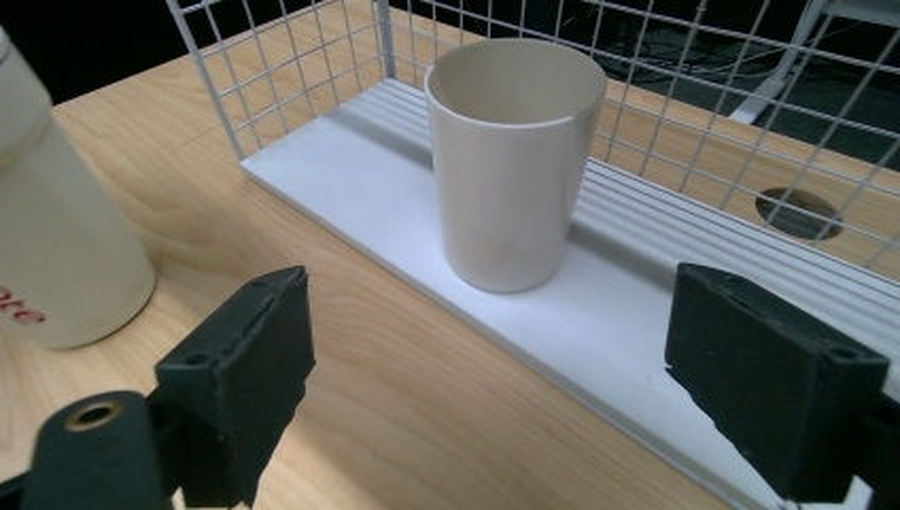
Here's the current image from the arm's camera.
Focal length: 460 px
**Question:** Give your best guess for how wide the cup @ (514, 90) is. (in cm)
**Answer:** Approximately 6.4 cm.

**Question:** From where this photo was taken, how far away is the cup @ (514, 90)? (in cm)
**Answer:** Approximately 22.1 cm.

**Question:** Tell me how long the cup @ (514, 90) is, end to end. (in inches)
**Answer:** Approximately 4.6 in.

